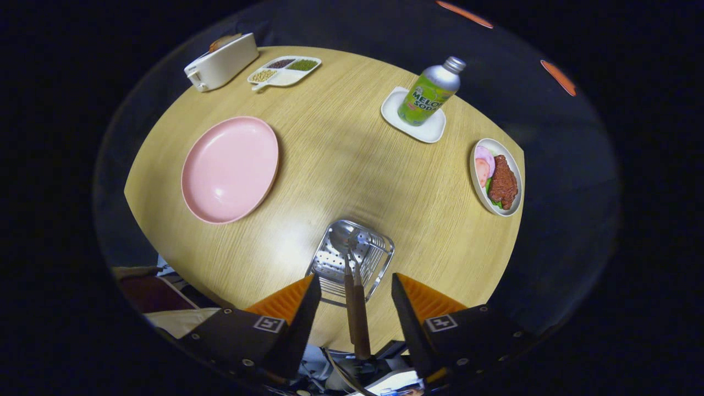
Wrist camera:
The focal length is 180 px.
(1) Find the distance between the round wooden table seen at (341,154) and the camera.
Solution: 283 millimetres
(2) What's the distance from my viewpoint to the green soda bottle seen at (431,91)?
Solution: 189 millimetres
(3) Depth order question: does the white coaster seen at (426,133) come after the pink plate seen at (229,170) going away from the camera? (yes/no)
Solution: yes
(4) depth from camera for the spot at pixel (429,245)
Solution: 287 millimetres
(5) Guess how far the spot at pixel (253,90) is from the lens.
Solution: 250 millimetres
